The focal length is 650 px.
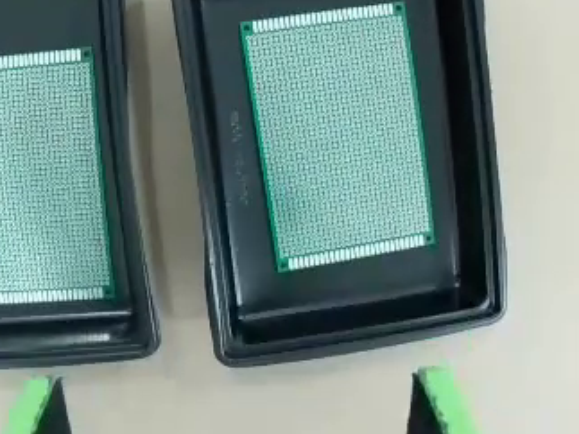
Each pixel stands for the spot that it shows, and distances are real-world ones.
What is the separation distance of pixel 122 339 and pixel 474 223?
0.567ft

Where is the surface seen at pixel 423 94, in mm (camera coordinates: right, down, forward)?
(66, -59, 304)

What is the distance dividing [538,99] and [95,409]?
0.278m

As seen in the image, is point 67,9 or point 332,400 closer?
point 67,9

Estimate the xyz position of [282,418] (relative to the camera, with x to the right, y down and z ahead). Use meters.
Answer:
(-0.003, 0.105, 0.326)

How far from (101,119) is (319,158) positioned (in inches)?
4.10

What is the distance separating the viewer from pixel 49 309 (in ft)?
0.985

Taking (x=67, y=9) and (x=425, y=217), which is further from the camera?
(x=425, y=217)

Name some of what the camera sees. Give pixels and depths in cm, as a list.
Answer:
- BCBs (337, 133): 30.3 cm

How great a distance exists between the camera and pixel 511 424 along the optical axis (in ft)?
1.134

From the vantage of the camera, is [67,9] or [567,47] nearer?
[67,9]

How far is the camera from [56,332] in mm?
288

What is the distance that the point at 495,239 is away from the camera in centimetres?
29.2

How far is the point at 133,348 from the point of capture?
0.916 feet

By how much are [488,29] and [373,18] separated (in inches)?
2.39

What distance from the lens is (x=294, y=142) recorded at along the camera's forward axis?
0.301 m

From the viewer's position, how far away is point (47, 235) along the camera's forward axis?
0.964ft

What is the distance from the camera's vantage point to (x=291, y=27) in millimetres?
291
